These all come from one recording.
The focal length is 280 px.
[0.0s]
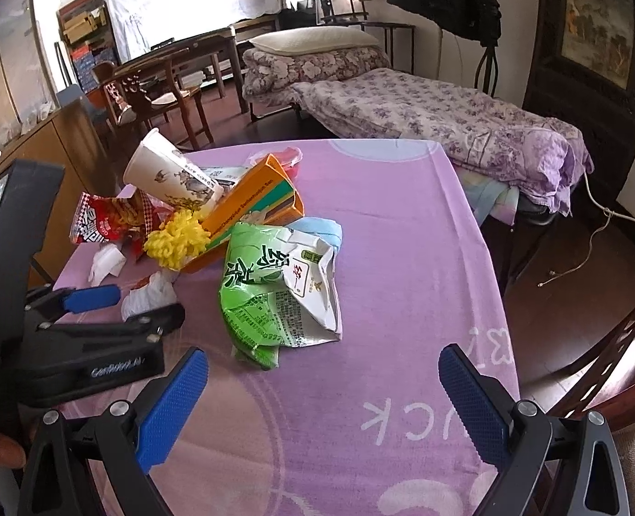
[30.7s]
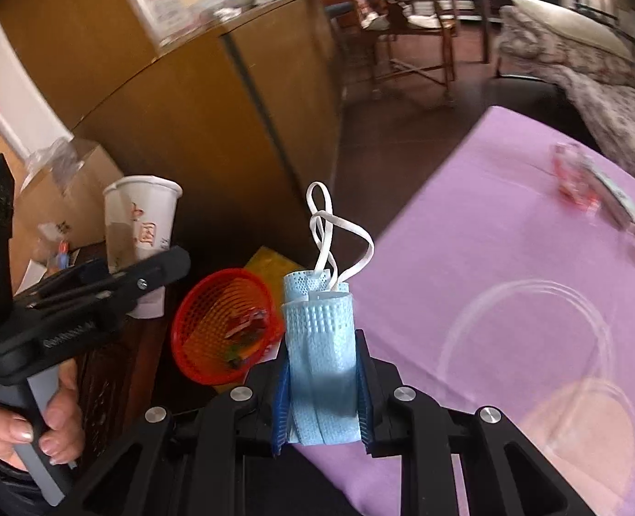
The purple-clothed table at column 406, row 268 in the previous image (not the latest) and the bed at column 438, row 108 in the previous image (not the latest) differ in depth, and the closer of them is the purple-clothed table.
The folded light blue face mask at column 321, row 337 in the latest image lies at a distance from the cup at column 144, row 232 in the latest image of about 4.5 inches.
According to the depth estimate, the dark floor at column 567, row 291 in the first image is 27.2 inches from the camera.
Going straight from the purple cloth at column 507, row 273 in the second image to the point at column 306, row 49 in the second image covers 34.6 inches.
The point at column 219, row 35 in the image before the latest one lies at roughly 56.5 inches from the camera.
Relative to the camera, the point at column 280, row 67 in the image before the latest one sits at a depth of 45.5 inches.
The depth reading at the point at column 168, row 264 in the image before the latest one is 7.8 inches.
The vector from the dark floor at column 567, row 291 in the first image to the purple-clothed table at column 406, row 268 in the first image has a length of 36.9 inches.
